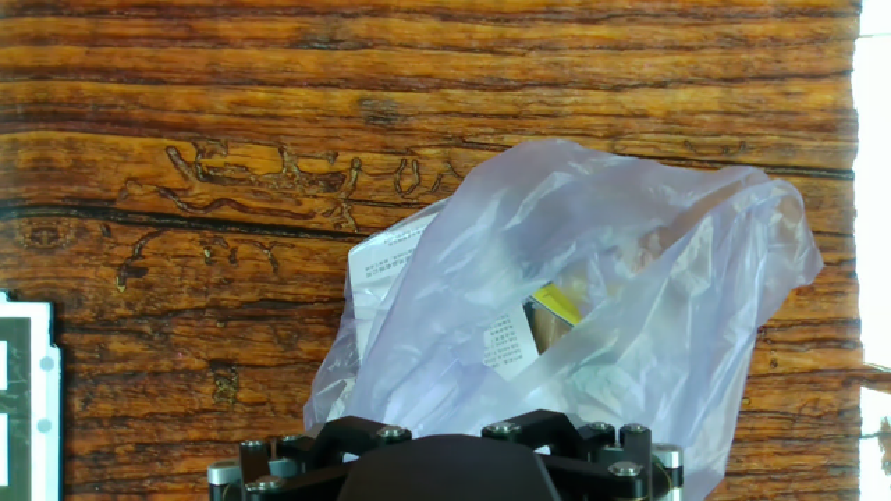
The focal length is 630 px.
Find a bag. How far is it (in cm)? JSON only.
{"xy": [675, 306], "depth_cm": 33.6}
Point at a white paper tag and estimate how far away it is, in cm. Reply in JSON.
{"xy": [382, 255], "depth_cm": 41.4}
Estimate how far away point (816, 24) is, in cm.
44.0
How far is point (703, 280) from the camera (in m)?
0.334
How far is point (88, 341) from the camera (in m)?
0.438
